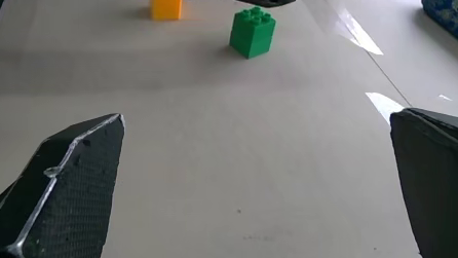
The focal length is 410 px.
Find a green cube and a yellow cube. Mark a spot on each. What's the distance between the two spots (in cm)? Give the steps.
Green cube: at (253, 32), depth: about 39.1 cm
Yellow cube: at (166, 0), depth: about 43.7 cm
Difference in the image plane: about 9.8 cm
Depth difference = 43.7 - 39.1 = 4.6 cm
Straight-line distance = sqrt(difference in the image plane^2 + depth difference^2) = sqrt(9.8^2 + 4.6^2) = 10.8 cm
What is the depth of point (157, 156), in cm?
29.5
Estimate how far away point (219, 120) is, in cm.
33.2
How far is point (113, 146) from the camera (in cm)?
9.5
